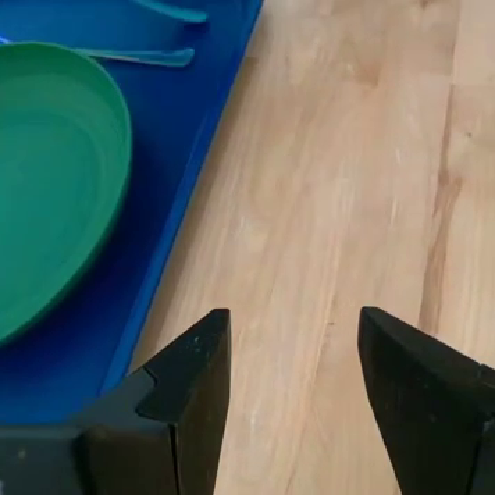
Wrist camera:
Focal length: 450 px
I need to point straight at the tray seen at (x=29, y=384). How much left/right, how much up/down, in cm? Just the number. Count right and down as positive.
[-14.5, +10.9]
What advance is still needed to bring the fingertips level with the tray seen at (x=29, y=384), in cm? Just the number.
12.9
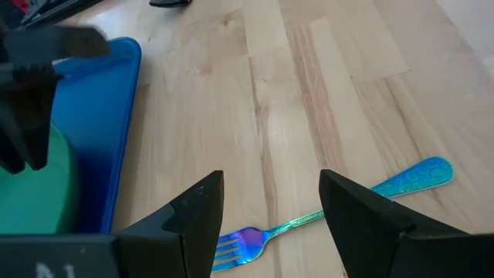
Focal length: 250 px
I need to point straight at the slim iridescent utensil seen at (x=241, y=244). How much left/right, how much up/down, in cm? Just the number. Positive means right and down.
[-1.6, +8.8]
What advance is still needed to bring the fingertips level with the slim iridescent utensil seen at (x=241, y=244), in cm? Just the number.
6.1
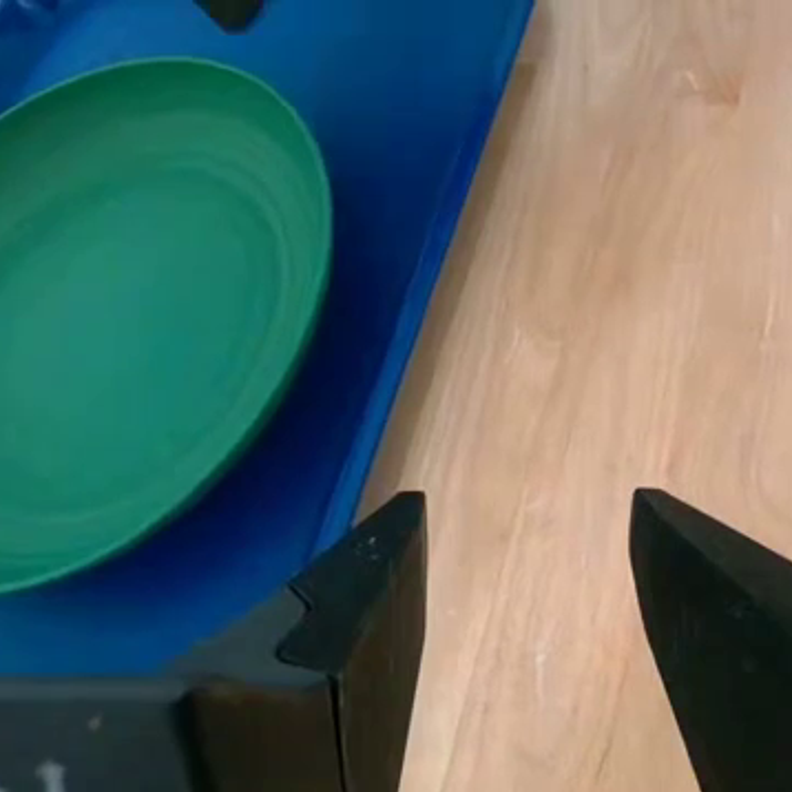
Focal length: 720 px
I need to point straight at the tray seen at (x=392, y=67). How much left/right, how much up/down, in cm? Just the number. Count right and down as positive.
[-4.7, -9.3]
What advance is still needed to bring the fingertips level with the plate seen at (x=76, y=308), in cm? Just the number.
23.9
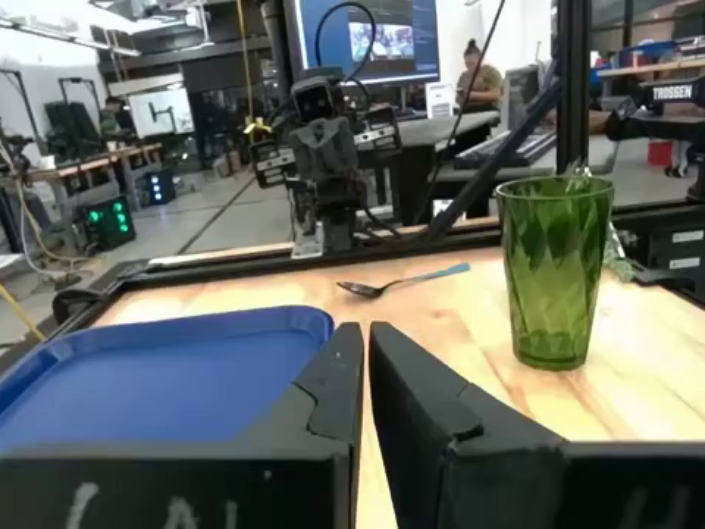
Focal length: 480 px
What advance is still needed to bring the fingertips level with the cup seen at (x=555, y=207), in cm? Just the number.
25.6
